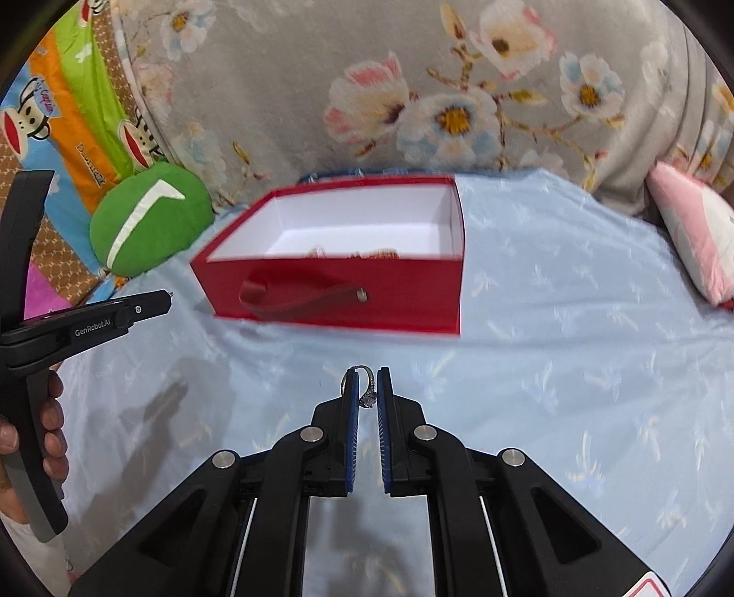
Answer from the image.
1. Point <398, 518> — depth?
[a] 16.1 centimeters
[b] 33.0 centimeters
[a]
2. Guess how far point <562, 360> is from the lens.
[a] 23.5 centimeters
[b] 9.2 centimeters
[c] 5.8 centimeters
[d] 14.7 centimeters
[a]
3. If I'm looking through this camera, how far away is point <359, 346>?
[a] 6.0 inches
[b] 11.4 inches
[b]
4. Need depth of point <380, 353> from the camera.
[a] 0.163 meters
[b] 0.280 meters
[b]
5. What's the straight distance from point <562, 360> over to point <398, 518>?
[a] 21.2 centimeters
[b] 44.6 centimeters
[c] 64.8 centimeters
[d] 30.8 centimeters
[a]
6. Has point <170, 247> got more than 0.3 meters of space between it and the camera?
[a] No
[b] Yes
[b]
